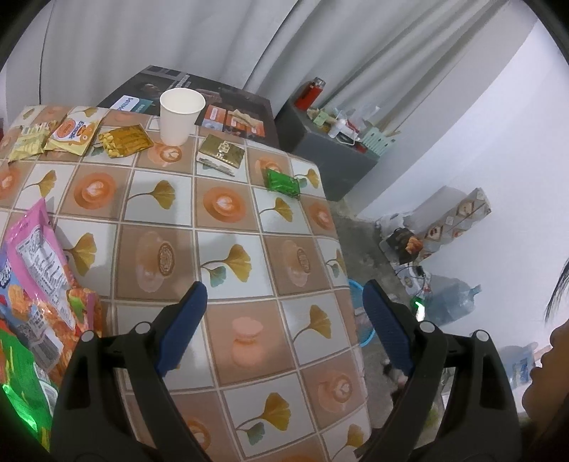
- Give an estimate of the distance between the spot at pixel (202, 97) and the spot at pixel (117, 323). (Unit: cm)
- approximately 33.2 cm
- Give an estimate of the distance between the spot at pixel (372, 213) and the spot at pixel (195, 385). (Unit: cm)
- approximately 151.3 cm
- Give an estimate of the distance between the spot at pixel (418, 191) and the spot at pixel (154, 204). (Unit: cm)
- approximately 161.0 cm
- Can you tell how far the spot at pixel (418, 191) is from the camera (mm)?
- approximately 1370 mm
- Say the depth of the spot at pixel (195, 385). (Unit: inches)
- approximately 6.3 in
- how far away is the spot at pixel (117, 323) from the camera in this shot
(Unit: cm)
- approximately 15.3 cm
